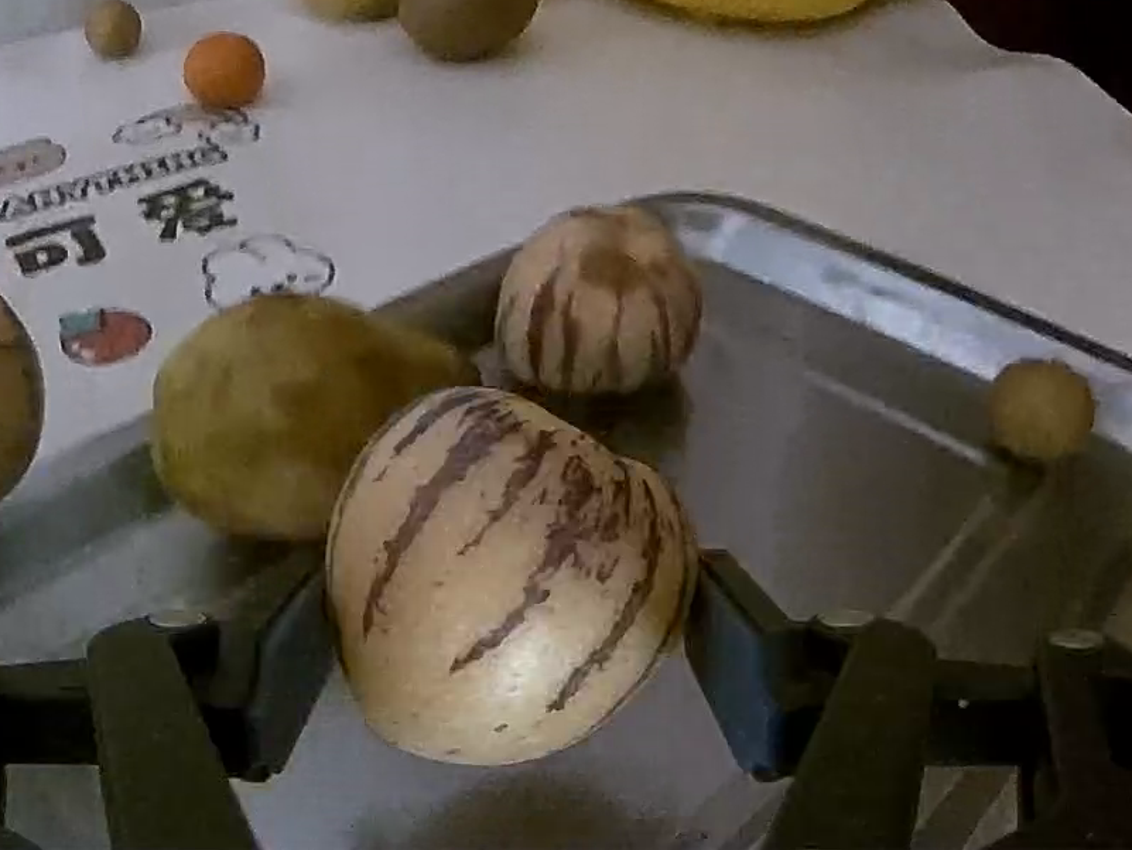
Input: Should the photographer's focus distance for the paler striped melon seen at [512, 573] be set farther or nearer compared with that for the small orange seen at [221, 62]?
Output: nearer
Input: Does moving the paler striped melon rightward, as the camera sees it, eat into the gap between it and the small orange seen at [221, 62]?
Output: no
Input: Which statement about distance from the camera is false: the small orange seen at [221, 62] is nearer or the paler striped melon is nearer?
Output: the small orange is nearer
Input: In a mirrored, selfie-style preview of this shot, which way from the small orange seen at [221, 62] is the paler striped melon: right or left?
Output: left
